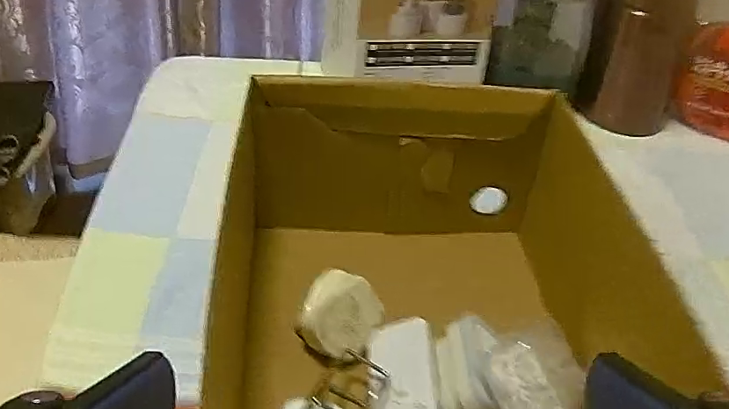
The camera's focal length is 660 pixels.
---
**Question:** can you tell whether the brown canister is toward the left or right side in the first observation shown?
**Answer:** right

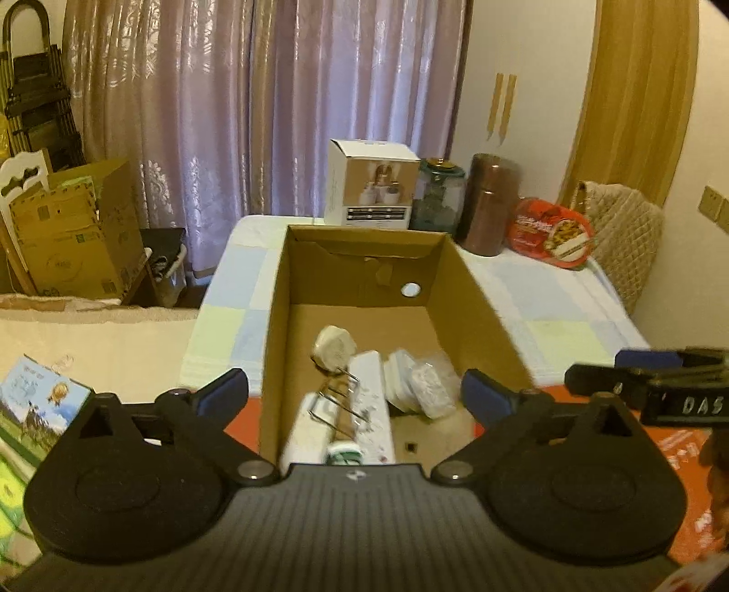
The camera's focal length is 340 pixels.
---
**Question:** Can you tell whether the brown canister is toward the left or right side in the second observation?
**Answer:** right

